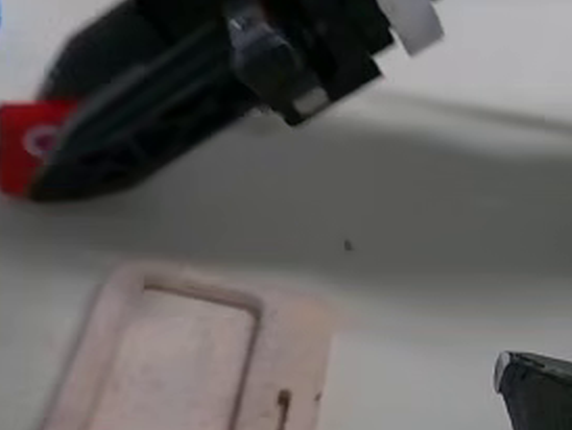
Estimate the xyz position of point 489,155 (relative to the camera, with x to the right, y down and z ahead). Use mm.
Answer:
(60, -17, 267)

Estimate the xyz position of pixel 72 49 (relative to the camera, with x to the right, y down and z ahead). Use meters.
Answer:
(-0.062, -0.048, 0.240)

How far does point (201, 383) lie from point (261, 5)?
0.291ft

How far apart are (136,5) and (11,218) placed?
0.068 m

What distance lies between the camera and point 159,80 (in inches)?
8.29

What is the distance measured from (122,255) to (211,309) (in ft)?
0.093

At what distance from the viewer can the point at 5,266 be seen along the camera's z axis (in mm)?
203

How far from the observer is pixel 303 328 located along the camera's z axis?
0.208m

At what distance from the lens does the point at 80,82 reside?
236 millimetres

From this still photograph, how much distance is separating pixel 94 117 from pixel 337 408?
3.80 inches

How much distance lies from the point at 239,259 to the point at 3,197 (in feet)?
0.218

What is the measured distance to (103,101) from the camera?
0.217 m

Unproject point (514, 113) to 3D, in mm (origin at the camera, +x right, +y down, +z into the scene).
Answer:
(71, -31, 284)

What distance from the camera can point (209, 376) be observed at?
0.637 feet

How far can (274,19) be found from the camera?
19.8 centimetres

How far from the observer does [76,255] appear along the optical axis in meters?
0.210

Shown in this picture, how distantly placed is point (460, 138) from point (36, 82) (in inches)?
5.17

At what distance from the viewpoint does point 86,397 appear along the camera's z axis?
18.3 centimetres
